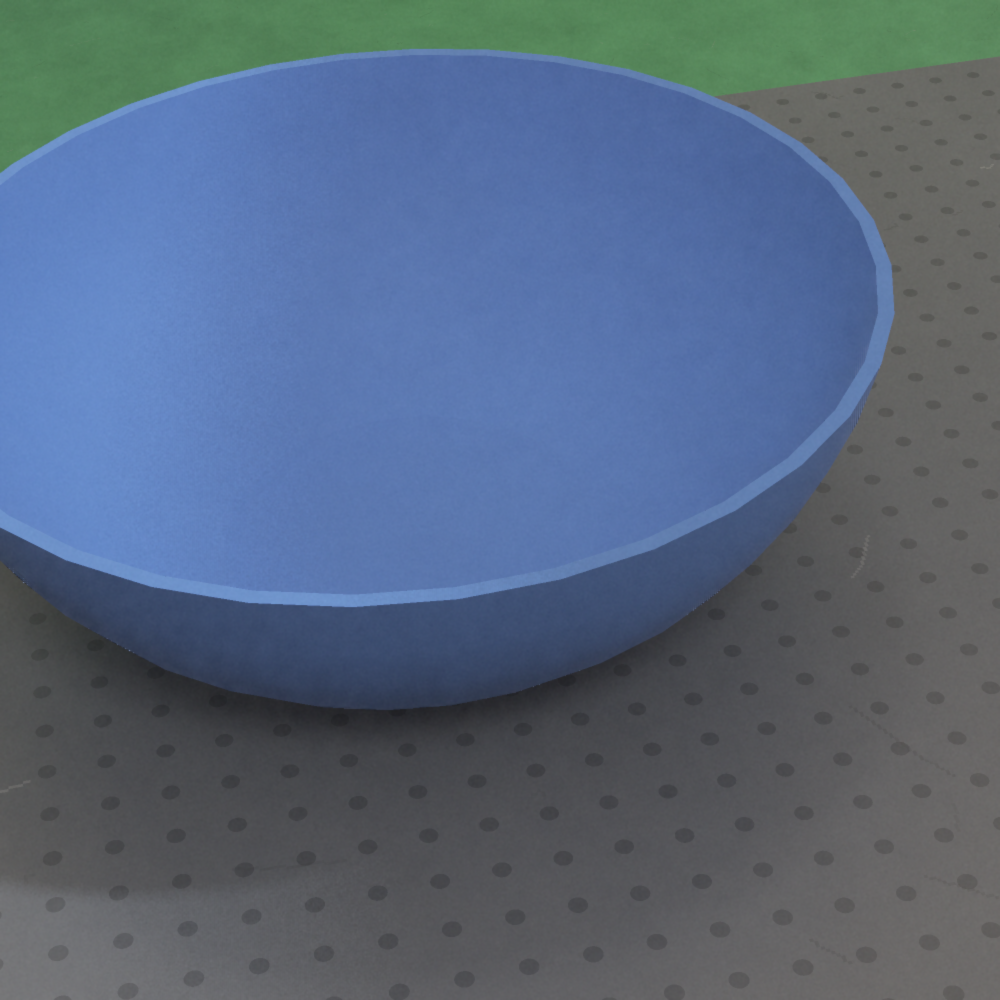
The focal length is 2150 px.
Comparing how far the bowl at (419, 368) and the spot at (850, 212) are from the camera, the farther is the bowl at (419, 368).
Seen from the camera, the spot at (242, 194) lies at a depth of 0.493 m.
From the viewpoint of this photo, the spot at (669, 511) is 0.450 m away.
The z-distance from the camera to the spot at (782, 550) is 0.452 m.
In camera coordinates, the spot at (515, 660) has a depth of 0.364 m.
The camera sees the spot at (493, 84) at a depth of 0.491 m.
The z-distance from the camera to the spot at (896, 287) is 0.528 m.
